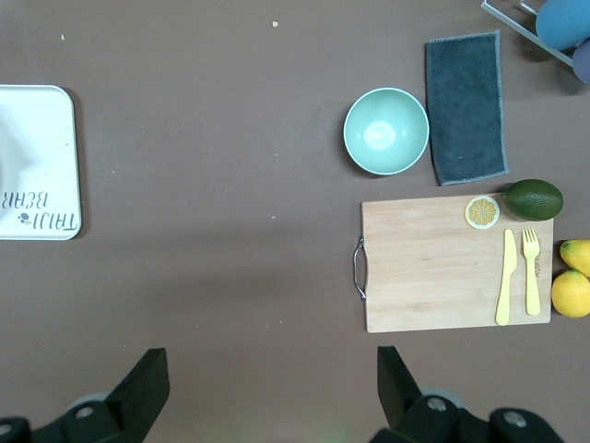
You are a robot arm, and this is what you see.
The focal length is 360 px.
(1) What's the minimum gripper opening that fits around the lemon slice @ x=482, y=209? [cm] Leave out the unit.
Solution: 5.9
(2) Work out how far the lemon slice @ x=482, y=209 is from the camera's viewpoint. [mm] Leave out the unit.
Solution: 609
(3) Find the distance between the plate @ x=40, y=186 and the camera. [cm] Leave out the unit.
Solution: 62.1
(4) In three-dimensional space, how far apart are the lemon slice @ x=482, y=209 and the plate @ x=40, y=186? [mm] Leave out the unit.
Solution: 772
